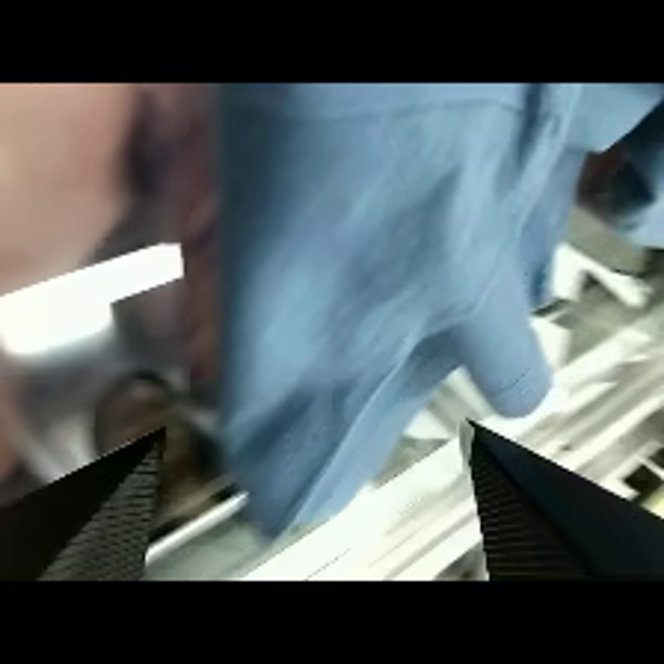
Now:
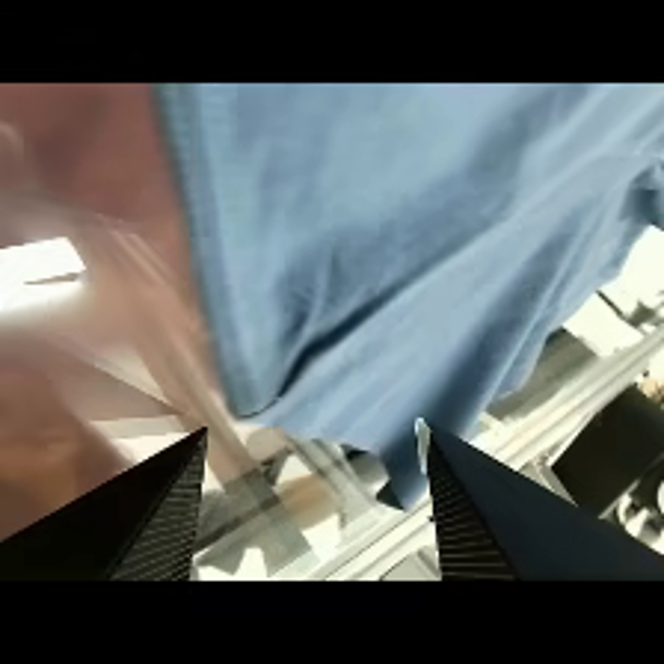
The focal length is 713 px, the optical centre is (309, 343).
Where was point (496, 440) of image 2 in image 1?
[622, 349]
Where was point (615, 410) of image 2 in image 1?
out of view
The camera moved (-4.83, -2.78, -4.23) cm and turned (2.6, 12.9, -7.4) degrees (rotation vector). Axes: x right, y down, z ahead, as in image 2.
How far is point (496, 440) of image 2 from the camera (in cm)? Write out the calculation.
Same point in image 1: (622, 349)
Lens distortion: small
With the camera's turn undone = (622, 349) rotated by (-2.6, -12.9, 7.4) degrees = (441, 408)
Parallax in x = 441 - 496 = -55 px
Pixels from centre = 441 - 309 = 132 px
Depth = (focal length * move right - pixels from centre * move ahead) / parallax = (713 * (-4.83) - 132 * (-4.23)) / (-55) = (-3443.79 - (-558.36)) / (-55) = -2885.43 / (-55) = 52.5 cm
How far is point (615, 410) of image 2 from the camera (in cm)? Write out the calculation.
Same point in image 1: out of view, so can't triangulate
Depth ≈ 73.2 cm
